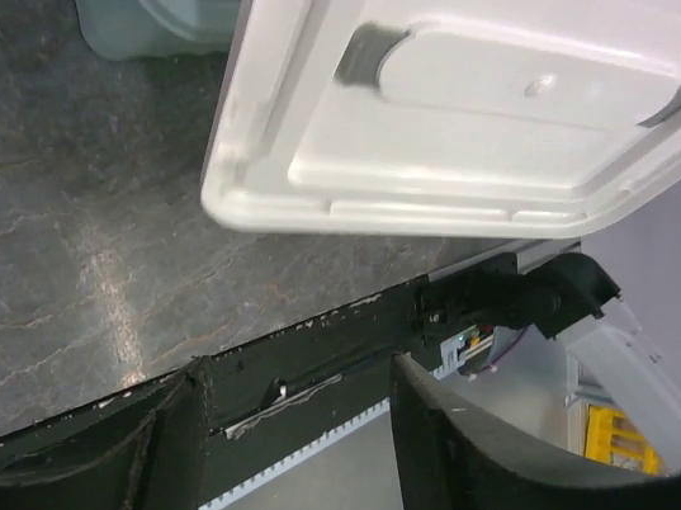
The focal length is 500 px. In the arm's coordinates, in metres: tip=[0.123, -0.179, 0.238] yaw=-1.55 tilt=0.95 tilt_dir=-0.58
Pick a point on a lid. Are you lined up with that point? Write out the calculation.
Lid: pixel (529, 119)
Spot straight below the gripper: (87, 302)
Error right in the image ≈ 0.144 m
Error up in the image ≈ 0.096 m
Image right, in the arm's axes = (cos(yaw), sin(yaw)) = (cos(-1.55), sin(-1.55)) = (0.021, -1.000)
Image up, in the arm's axes = (-sin(yaw), cos(yaw)) = (1.000, 0.021)
Move = error right * image right + error up * image up = 0.144 * (0.021, -1.000) + 0.096 * (1.000, 0.021) = (0.099, -0.142) m
Goal = tip + move = (0.123, -0.179) + (0.099, -0.142) = (0.222, -0.321) m
Length of the move = sqrt(0.099^2 + (-0.142)^2) = 0.173 m
Lined up (within 0.02 m)? 0.173 >= 0.02, so no
